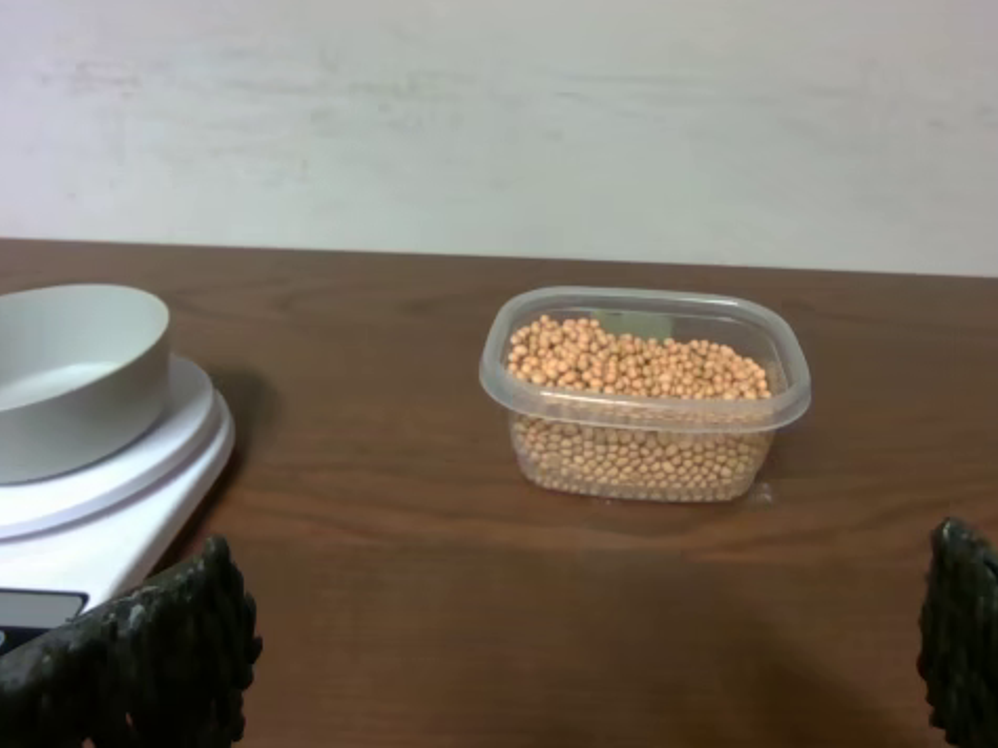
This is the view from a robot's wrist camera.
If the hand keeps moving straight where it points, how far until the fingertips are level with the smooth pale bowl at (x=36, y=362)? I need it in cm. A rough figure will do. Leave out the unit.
25
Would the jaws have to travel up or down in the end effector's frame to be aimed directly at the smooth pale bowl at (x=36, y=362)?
down
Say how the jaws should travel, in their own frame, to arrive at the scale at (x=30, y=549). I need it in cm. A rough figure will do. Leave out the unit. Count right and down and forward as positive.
(-23, 12, 16)
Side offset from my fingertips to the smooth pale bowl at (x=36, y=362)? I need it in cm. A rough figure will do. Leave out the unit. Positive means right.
-28
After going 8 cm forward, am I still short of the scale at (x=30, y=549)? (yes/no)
yes
